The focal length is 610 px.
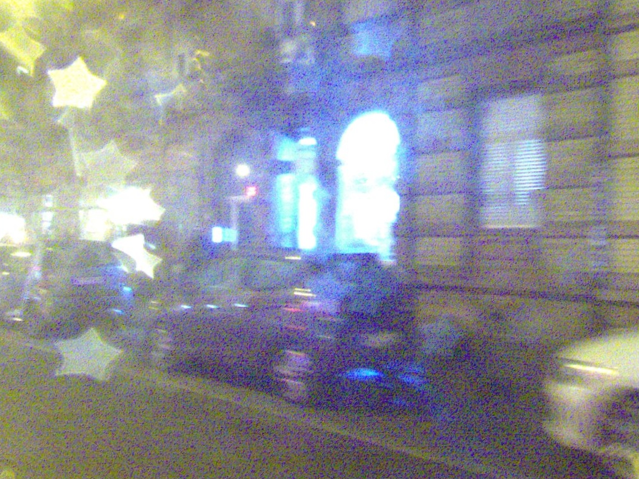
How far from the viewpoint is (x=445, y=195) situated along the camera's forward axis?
1001cm

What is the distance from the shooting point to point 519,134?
9340mm

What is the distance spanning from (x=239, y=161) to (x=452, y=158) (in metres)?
6.62

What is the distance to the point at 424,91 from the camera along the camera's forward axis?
1032 cm

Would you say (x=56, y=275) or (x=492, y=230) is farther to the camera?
(x=56, y=275)

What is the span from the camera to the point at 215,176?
14487 millimetres

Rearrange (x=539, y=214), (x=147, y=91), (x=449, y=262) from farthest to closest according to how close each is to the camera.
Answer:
(x=147, y=91) → (x=449, y=262) → (x=539, y=214)

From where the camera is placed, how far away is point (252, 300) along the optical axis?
20.4 ft

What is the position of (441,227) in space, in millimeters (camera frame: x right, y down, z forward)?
(2023, -192, 9996)

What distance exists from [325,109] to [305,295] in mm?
6701

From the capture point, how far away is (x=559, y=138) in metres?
8.65

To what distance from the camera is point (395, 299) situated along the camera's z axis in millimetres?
6267

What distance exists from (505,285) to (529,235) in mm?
805

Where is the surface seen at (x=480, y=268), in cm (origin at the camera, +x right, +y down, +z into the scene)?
(256, 44, 956)

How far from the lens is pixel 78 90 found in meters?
19.5

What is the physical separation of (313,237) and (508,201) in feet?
13.1

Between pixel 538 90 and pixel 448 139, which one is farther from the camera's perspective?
pixel 448 139

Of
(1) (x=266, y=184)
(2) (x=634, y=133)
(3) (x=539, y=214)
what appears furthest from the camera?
(1) (x=266, y=184)

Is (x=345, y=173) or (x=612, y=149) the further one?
(x=345, y=173)

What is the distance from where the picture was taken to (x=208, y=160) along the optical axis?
14.5 m

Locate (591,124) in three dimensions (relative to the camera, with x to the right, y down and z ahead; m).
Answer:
(3.79, -1.56, 8.28)

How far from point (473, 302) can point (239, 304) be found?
4.62 metres

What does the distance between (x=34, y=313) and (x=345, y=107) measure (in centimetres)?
624
